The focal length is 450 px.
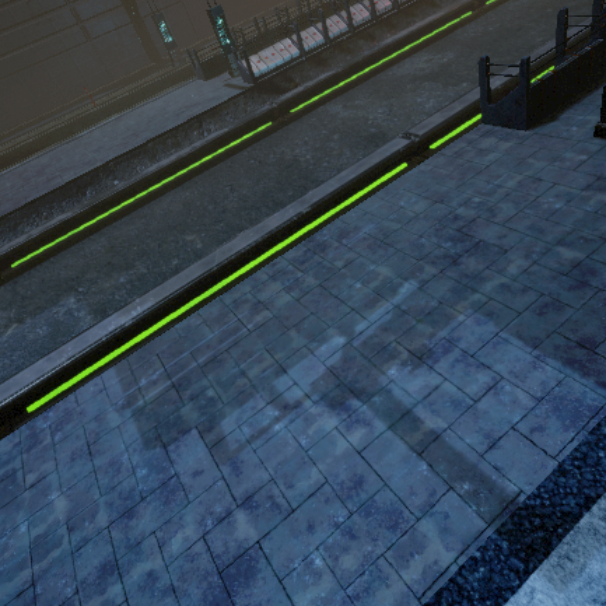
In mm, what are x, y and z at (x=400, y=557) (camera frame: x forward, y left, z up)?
(3883, -827, -2122)

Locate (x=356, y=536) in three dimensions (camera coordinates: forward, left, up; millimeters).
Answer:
(4110, -478, -2062)

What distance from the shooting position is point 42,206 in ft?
46.5

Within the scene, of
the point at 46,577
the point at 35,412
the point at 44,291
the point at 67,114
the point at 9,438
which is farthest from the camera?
the point at 67,114

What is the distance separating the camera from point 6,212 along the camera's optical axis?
45.8ft

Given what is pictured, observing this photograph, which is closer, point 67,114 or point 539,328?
point 539,328

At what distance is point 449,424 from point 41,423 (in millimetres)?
5523

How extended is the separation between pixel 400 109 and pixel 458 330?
1002cm

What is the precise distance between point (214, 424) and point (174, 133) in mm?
12692

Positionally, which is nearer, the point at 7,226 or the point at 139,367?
the point at 139,367

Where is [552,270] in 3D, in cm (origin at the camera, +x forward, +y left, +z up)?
(553, -312, 42)

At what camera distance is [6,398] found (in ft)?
25.5

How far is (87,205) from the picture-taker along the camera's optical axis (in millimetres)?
13274

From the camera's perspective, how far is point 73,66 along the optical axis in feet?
81.6

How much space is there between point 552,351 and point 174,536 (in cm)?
434

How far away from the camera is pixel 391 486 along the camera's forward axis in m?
4.32

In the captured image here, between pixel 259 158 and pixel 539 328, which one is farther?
pixel 259 158

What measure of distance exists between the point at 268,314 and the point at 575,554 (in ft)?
14.5

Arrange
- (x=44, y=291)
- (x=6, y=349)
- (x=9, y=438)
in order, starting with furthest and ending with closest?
(x=44, y=291) > (x=6, y=349) > (x=9, y=438)

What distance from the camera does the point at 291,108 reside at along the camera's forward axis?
15.3 metres

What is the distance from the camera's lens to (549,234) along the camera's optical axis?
19.7 feet

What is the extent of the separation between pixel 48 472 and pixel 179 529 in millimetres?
2235

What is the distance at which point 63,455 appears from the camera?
591cm
